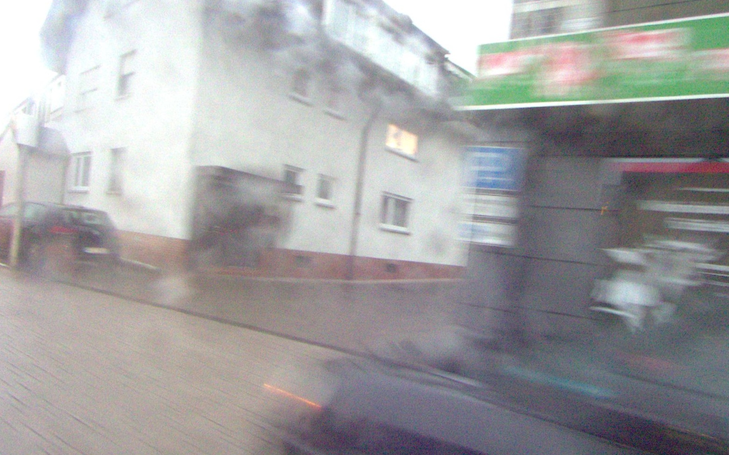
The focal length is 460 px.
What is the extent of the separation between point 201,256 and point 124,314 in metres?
5.08

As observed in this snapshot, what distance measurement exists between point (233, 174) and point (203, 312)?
460 cm

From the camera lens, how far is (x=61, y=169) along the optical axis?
17.4 meters

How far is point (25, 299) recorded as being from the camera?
23.8 ft

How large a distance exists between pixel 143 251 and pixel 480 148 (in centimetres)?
1095

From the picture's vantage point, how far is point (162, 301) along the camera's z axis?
8.15 meters

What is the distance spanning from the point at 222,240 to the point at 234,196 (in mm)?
1171

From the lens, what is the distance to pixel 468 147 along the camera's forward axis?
467 centimetres

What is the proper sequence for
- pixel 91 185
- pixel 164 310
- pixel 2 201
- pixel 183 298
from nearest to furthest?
pixel 164 310 < pixel 183 298 < pixel 91 185 < pixel 2 201

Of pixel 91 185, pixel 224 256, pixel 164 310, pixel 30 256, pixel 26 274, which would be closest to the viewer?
pixel 164 310

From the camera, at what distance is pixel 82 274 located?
33.5 feet

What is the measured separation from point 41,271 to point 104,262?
48.4 inches

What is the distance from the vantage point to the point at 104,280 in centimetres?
972

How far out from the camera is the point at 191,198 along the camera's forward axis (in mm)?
11615

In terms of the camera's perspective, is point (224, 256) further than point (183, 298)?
Yes

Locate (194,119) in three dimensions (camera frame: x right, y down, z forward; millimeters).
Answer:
(-4135, -2509, 11621)

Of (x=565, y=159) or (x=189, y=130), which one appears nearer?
(x=565, y=159)

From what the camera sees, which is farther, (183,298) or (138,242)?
(138,242)

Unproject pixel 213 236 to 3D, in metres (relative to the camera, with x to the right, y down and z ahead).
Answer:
(-3.94, 0.23, 12.30)

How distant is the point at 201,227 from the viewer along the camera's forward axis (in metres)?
11.7

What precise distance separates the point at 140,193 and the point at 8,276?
4.60 metres

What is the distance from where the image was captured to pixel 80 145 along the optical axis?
16.7 metres

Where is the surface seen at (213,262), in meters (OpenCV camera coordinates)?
(-3.91, 0.90, 12.19)
